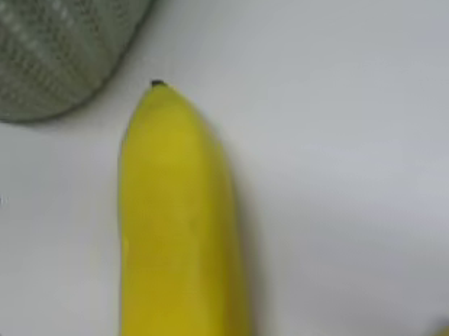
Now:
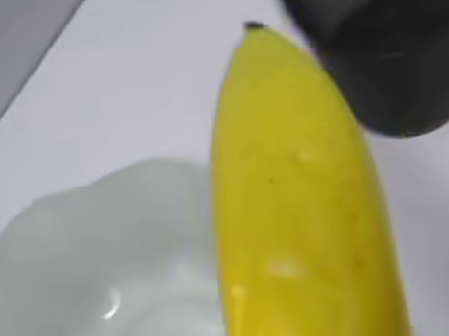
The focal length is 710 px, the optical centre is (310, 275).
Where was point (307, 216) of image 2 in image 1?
moved
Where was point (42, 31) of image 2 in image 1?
out of view
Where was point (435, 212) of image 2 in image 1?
out of view
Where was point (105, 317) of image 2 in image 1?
out of view
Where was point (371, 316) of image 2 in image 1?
moved
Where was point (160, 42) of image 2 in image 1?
out of view
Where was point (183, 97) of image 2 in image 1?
out of view
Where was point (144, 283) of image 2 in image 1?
out of view
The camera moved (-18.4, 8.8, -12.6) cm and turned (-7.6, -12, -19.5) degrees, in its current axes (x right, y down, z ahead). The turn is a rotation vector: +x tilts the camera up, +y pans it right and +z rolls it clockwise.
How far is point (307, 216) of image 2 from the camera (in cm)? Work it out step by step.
Same point in image 1: it moved, so can't triangulate
Depth by eye ≈ 11.2 cm
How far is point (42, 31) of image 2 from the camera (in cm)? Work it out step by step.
Same point in image 1: out of view, so can't triangulate
Depth by eye ≈ 40.2 cm
